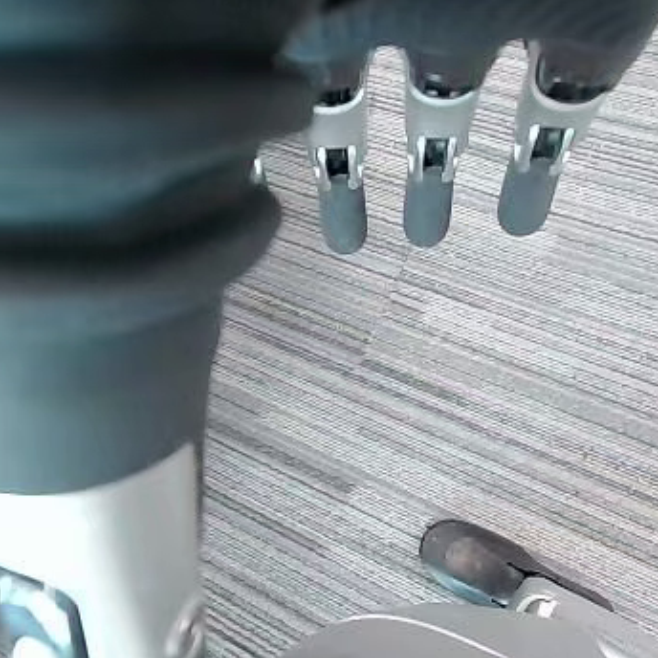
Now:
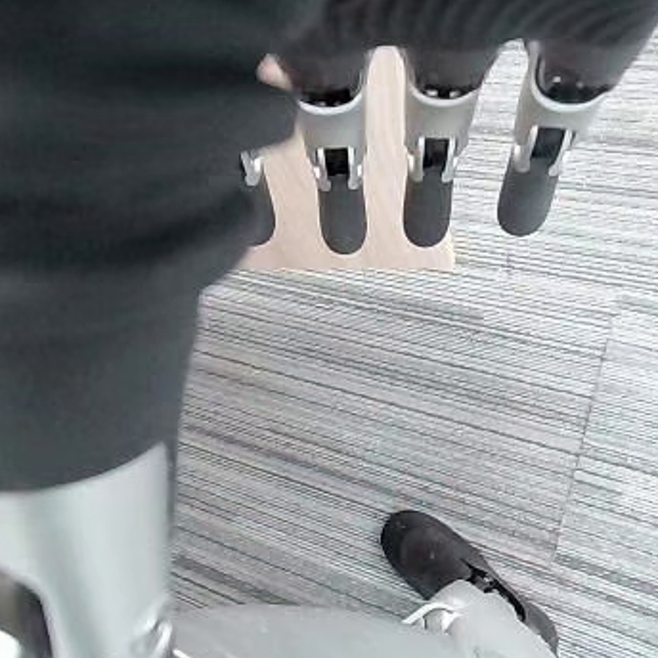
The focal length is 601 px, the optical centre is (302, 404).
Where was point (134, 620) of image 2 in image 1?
on the gripper
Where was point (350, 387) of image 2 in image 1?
hidden
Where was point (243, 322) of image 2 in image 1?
hidden
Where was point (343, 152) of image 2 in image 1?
on the gripper
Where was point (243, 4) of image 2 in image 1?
on the gripper
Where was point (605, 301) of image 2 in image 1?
hidden
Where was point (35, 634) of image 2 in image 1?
on the gripper
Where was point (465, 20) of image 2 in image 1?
on the gripper
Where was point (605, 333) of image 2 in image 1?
hidden
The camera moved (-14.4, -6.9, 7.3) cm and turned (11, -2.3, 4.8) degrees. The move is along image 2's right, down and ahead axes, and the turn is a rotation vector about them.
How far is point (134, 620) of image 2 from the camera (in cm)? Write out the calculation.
Same point in image 1: it moves with the camera, so can't triangulate
Estimated depth ≈ 7.5 cm
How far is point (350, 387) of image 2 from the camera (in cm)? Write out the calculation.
Same point in image 1: hidden, so can't triangulate
Estimated depth ≈ 64.8 cm
